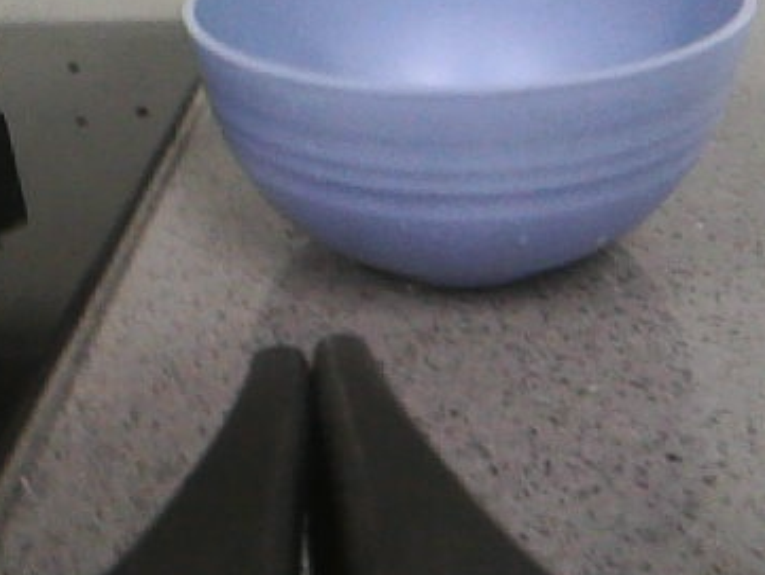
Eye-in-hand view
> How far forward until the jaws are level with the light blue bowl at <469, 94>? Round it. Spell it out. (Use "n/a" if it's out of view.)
eleven centimetres
